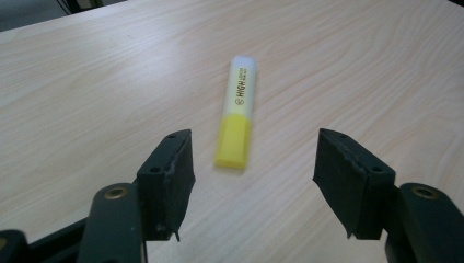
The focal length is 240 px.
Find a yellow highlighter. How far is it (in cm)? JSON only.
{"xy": [231, 157], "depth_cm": 17.1}
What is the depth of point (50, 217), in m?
0.147
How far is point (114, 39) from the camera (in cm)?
25.1
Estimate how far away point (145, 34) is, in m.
0.262
